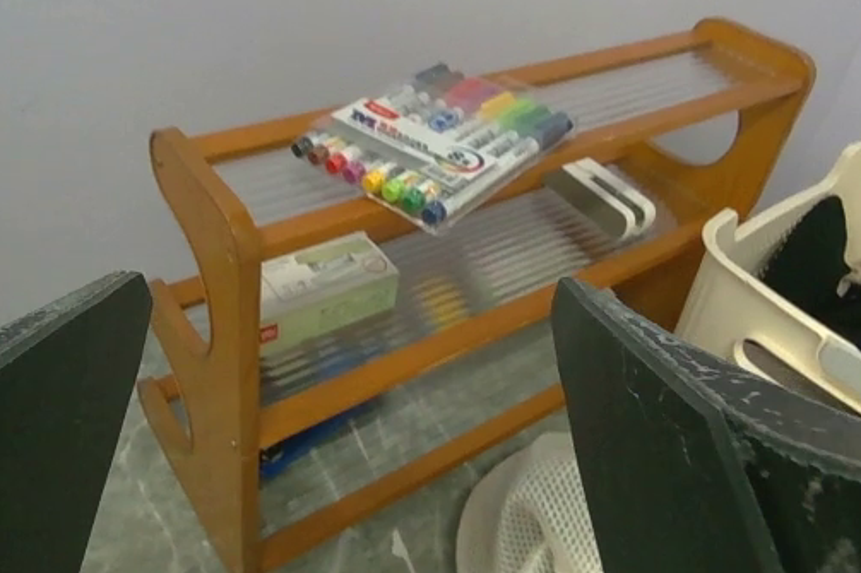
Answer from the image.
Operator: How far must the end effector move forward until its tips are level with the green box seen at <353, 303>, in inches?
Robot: 6.8 inches
